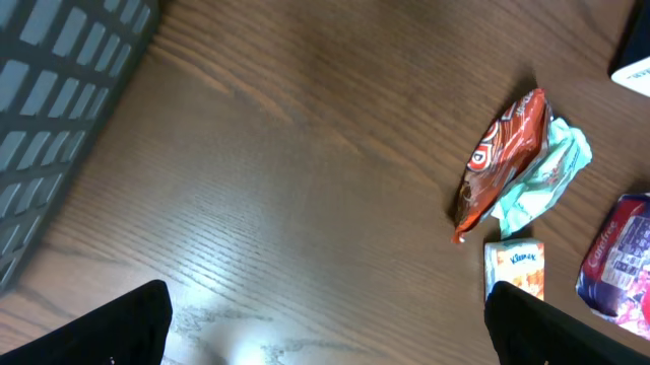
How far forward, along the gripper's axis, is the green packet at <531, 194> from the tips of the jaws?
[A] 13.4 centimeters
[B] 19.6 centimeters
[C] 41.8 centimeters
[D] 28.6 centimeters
[B] 19.6 centimeters
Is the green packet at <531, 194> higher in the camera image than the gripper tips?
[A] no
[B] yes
[B] yes
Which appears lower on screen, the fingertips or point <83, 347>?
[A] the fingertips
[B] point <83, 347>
[B] point <83, 347>
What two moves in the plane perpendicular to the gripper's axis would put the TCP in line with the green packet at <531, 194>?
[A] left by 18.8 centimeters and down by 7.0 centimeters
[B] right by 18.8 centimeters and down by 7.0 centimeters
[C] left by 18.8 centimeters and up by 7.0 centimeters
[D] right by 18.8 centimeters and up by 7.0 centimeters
[B] right by 18.8 centimeters and down by 7.0 centimeters
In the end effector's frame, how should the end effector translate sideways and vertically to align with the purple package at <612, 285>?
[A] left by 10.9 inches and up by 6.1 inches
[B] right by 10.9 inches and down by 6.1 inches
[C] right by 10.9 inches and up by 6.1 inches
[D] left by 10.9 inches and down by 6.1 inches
[B] right by 10.9 inches and down by 6.1 inches
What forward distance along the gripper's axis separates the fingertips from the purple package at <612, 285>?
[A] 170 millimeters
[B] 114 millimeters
[A] 170 millimeters
